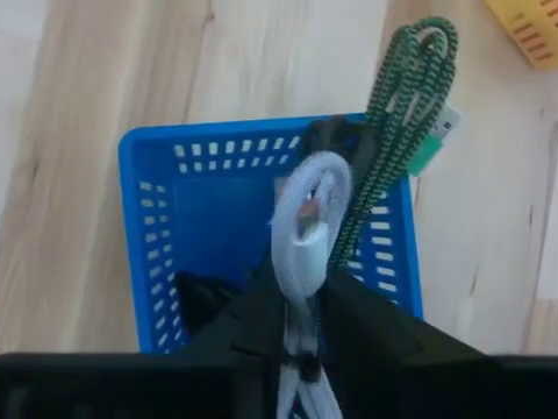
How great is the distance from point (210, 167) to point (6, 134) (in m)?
0.103

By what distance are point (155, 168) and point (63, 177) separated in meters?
0.061

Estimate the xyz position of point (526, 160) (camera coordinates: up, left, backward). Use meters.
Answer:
(0.031, -0.155, -0.241)

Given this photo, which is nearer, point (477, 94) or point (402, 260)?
point (402, 260)

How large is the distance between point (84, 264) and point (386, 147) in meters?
0.153

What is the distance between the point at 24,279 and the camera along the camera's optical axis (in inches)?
7.05

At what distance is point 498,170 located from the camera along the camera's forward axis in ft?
0.776

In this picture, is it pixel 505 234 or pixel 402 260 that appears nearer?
pixel 402 260

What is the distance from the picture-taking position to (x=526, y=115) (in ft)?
0.792

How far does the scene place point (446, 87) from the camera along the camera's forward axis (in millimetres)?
138

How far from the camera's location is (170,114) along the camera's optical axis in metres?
0.196

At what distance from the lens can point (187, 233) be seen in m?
0.194

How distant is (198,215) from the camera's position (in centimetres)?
19.5

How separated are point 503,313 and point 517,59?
0.159 metres

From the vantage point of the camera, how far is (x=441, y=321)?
226 mm

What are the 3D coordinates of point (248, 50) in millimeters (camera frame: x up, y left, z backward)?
(87, 17, -205)

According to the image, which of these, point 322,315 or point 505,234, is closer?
point 322,315
